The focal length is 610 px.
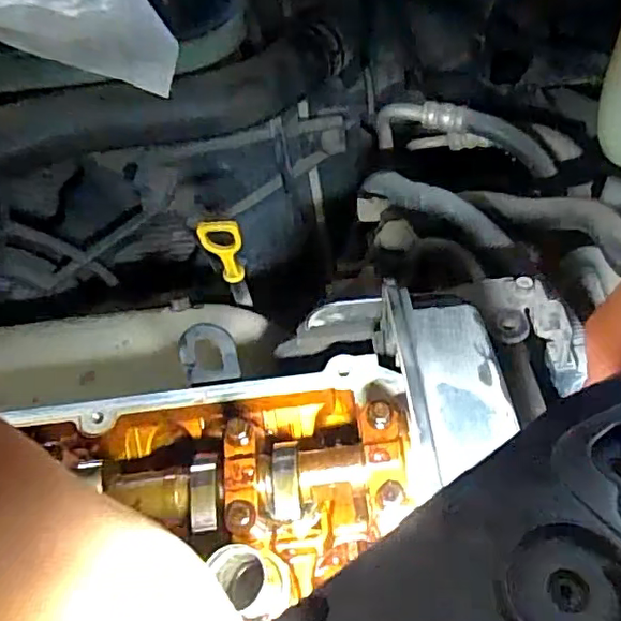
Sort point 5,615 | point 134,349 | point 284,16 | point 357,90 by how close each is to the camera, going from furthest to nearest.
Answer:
point 357,90, point 284,16, point 134,349, point 5,615

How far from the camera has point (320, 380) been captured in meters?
0.34

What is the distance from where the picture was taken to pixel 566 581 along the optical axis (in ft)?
0.33

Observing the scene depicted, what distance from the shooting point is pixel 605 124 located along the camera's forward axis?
38.8 centimetres

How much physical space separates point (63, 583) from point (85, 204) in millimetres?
465

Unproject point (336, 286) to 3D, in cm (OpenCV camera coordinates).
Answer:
(2.1, -1.8, 47.3)

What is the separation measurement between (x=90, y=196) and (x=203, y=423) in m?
0.32

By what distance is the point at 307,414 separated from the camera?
34.1 centimetres

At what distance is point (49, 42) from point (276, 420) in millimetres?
250

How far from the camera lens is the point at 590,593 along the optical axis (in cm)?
9.9

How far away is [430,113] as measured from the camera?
466 millimetres

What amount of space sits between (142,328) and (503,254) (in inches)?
10.25

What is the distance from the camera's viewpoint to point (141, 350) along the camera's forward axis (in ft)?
1.45

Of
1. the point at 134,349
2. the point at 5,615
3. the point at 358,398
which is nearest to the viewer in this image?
the point at 5,615

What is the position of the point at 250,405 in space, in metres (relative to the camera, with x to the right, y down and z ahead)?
(-0.032, 0.052, 0.339)

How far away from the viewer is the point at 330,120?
1.777 feet

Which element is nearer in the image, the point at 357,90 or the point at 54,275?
the point at 357,90

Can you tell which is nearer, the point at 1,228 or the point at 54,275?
the point at 1,228

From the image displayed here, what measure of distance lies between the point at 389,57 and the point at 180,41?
0.21m

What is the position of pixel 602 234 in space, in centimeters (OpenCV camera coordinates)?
(17.8, -4.6, 35.7)

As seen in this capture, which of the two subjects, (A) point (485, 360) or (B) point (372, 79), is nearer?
(A) point (485, 360)

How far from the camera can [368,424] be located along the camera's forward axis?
293mm
